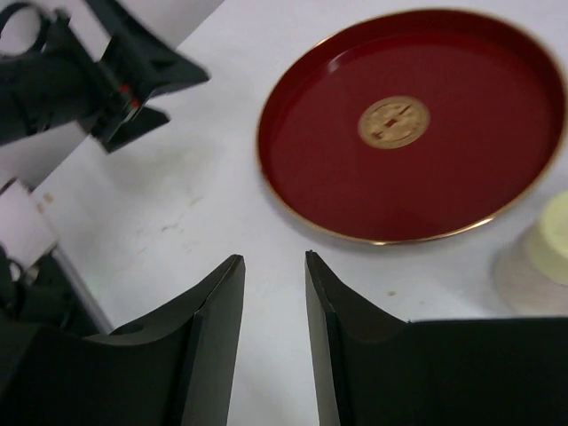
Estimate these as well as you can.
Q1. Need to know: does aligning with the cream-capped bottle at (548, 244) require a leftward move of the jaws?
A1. Nope

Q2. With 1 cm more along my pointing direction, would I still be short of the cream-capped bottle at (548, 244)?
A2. Yep

